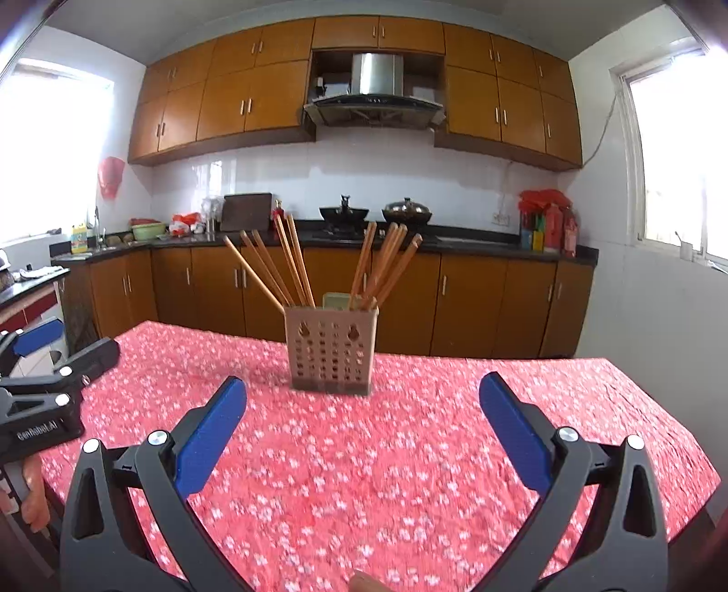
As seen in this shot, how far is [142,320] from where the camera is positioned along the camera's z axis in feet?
4.741

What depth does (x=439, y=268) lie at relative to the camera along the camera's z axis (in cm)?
148.3

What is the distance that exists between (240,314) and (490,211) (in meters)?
1.888

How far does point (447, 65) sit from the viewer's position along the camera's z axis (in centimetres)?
131.3

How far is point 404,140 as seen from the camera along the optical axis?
5.923 ft

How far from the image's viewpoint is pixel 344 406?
0.385 meters

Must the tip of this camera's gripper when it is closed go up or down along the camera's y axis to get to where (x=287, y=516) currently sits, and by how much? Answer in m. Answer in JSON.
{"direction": "down", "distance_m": 0.173}

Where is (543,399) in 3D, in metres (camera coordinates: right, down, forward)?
(0.309, 0.178, 0.389)

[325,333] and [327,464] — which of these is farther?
[325,333]

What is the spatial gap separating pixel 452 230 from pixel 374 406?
70.92 inches

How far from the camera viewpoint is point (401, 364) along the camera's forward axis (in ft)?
1.682

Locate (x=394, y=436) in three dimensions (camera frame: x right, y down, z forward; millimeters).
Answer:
(40, 180, 326)

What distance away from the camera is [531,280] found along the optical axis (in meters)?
1.472

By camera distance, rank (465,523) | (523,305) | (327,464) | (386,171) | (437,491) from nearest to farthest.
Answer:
(465,523), (437,491), (327,464), (523,305), (386,171)

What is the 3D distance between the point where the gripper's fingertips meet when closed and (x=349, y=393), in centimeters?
30.6

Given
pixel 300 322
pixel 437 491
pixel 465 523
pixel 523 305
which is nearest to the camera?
pixel 465 523

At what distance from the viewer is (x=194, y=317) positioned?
5.296 feet

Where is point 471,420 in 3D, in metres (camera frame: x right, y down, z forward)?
(0.154, 0.178, 0.354)

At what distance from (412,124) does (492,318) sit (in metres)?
1.400

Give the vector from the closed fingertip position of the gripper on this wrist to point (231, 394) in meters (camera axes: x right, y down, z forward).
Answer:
(-0.053, 0.002, -0.031)

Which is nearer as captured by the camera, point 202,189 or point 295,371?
point 295,371

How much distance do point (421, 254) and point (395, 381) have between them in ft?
3.616

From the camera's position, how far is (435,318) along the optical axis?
1564 millimetres

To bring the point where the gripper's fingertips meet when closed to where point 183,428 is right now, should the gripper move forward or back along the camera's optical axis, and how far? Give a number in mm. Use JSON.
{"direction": "back", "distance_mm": 61}

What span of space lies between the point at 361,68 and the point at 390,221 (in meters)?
1.080

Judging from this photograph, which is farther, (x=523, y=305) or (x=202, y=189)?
(x=202, y=189)

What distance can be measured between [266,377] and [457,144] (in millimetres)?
1872
